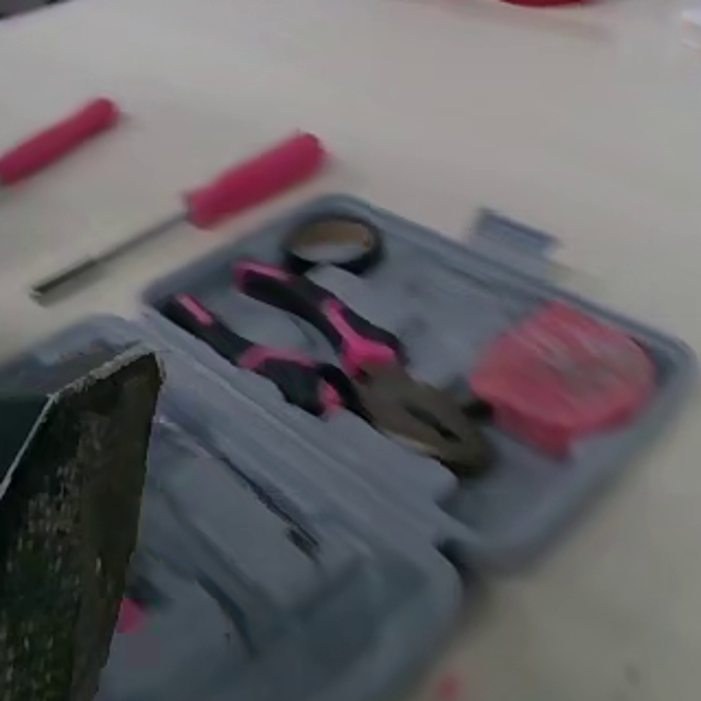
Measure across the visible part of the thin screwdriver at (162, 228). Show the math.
Real size ≈ 16.3 cm
Edges: (31, 296), (321, 146)
Size in pixels = √((321 − 31)² + (296 − 146)²) = 326 px
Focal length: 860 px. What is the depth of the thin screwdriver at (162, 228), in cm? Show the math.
Distance = focal length × real size ÷ size in pixels = 860 × 16.3 ÷ 326 = 43.0 cm
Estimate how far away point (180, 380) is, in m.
0.309
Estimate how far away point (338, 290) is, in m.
0.350
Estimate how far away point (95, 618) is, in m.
0.080
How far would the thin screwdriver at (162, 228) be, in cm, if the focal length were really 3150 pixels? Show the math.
Distance = focal length × real size ÷ size in pixels = 3150 × 16.3 ÷ 326 = 157.5 cm
